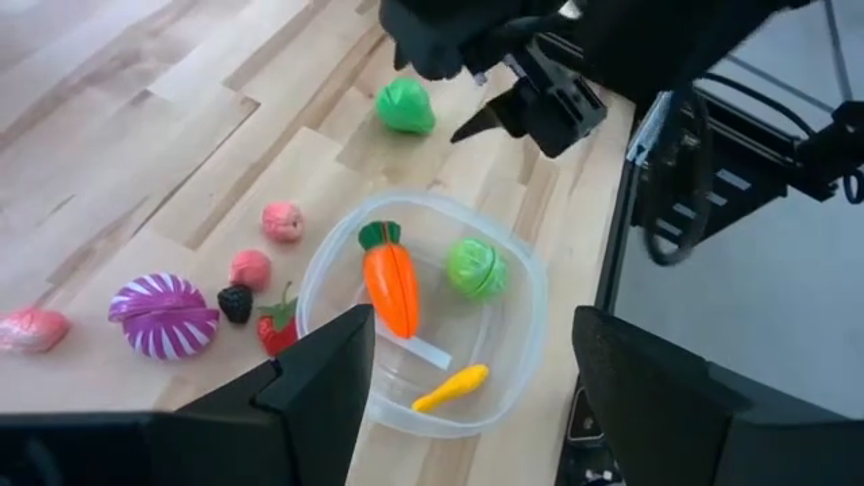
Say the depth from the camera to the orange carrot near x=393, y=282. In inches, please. About 12.5in
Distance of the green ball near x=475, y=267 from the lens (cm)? About 33.7cm
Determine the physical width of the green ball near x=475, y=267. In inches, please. About 1.9in
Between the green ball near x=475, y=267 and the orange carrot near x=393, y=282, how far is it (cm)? About 6.5cm
